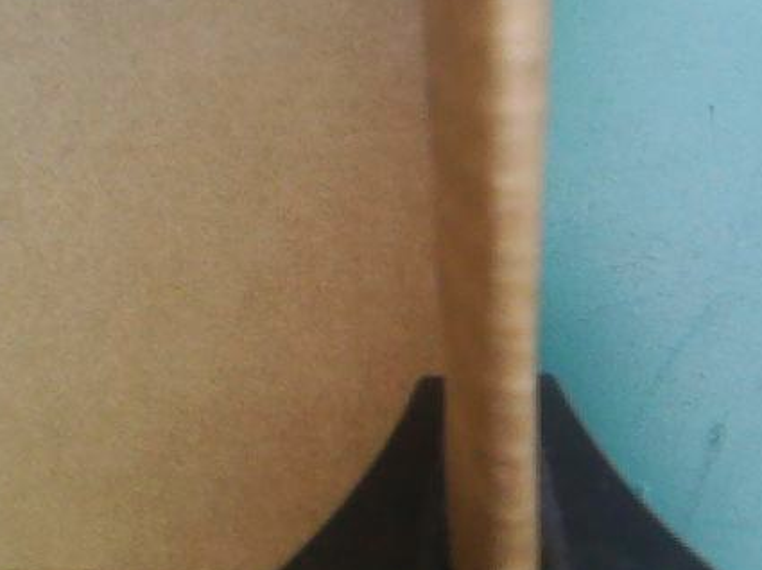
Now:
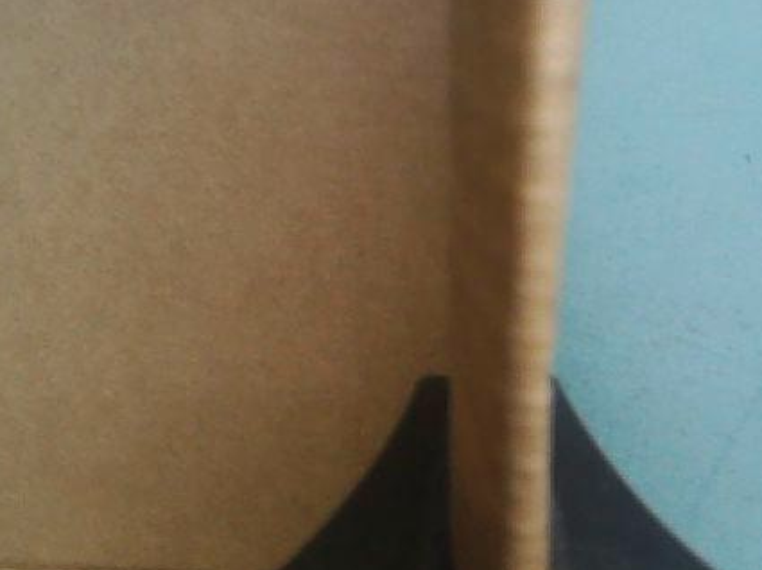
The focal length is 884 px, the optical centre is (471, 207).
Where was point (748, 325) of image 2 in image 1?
[704, 253]
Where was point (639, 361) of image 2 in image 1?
[603, 280]
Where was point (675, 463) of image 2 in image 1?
[628, 369]
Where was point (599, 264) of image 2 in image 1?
[575, 195]
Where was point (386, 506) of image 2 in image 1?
on the gripper
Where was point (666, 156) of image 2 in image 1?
[642, 103]
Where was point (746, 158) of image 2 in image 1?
[716, 107]
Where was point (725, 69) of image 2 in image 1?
[703, 27]
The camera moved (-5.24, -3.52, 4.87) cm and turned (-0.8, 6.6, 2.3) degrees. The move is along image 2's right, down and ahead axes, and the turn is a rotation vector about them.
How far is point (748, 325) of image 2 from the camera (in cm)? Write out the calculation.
Match in image 1: (704, 253)
Lens distortion: small
With the camera's turn undone = (704, 253) rotated by (0.8, -6.6, -2.3) degrees = (599, 233)
Shift in x = 599 − 748 = -149 px
Pixels from centre = 599 − 471 = 128 px
Depth = (focal length × move right − pixels from centre × move ahead) / shift = (884 × (-5.24) − 128 × 4.87) / (-149) = (-4632.16 − 623.36) / (-149) = -5255.52 / (-149) = 35.3 cm
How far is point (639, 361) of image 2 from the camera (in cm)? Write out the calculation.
Match in image 1: (603, 280)
Lens distortion: small
With the camera's turn undone = (603, 280) rotated by (0.8, -6.6, -2.3) degrees = (503, 264)
Shift in x = 503 − 639 = -136 px
Pixels from centre = 503 − 471 = 32 px
Depth = (focal length × move right − pixels from centre × move ahead) / shift = (884 × (-5.24) − 32 × 4.87) / (-136) = (-4632.16 − 155.84) / (-136) = -4788 / (-136) = 35.2 cm
